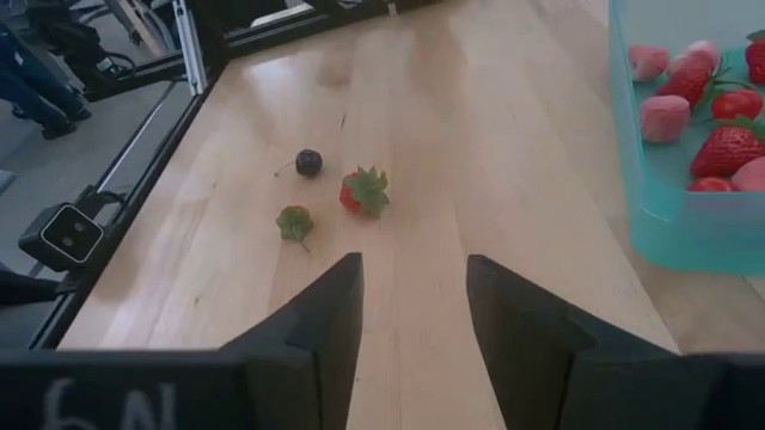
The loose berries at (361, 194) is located 189 millimeters from the end effector's fingertips.
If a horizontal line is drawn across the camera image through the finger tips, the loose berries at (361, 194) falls above it.
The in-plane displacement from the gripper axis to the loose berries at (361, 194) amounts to 26 millimeters left and 34 millimeters down.
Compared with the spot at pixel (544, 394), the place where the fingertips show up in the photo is higher.
